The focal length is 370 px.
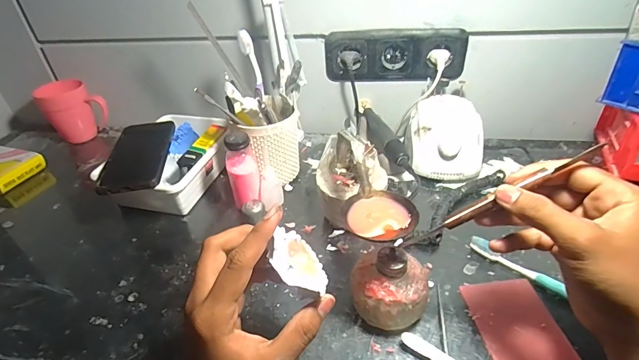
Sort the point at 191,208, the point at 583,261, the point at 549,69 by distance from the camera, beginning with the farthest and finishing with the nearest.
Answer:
the point at 549,69 → the point at 191,208 → the point at 583,261

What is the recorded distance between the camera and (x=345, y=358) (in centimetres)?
34.8

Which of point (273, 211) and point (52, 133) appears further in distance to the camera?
point (52, 133)

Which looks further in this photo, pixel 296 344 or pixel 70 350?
pixel 70 350

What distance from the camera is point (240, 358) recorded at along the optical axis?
0.262 m

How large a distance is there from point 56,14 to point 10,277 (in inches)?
18.86

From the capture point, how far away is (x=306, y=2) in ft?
2.210

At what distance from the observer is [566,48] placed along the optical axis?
0.568 m

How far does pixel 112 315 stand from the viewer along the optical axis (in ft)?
1.303

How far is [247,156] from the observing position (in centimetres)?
49.1

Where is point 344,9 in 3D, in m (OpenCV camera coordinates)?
(0.046, -0.316, 0.693)

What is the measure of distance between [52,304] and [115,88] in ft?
1.387

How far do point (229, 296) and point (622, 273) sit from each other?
0.836 ft

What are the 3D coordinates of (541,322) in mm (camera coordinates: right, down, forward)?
(216, 138, 364)

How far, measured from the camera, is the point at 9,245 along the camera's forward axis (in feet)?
1.585

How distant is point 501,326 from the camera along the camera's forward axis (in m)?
0.363

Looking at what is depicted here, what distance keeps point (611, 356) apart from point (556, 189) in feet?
0.400

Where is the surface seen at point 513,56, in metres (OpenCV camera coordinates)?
(0.303, -0.193, 0.584)

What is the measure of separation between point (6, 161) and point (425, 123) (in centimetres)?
65.9

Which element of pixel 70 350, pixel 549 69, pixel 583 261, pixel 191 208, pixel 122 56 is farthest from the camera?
pixel 122 56

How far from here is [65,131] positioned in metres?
0.657

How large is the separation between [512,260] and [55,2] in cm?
83.2

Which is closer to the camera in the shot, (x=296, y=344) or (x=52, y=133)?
(x=296, y=344)
